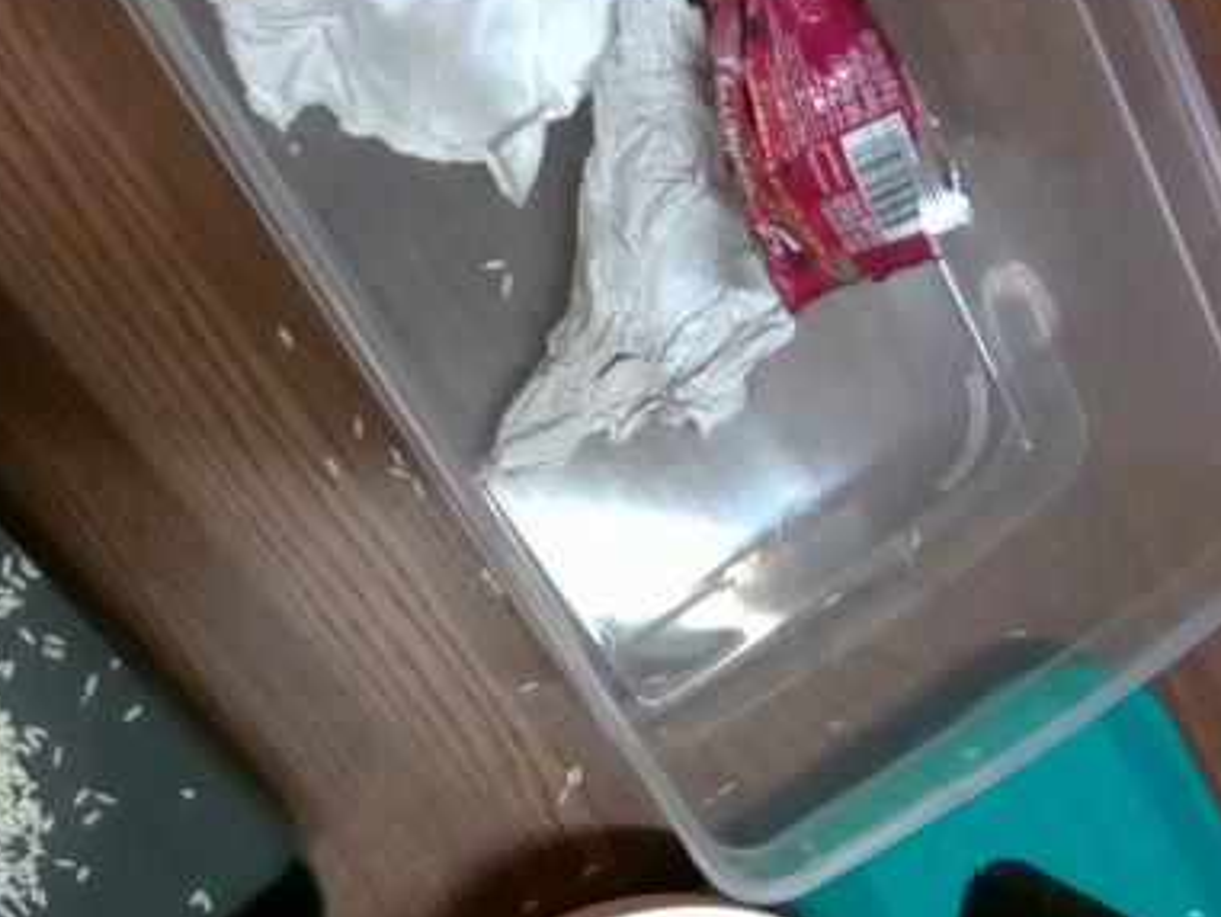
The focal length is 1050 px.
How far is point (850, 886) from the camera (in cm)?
37.1
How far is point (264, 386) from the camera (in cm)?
31.2
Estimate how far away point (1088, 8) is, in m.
0.23
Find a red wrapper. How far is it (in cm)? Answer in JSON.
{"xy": [822, 110], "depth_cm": 28.3}
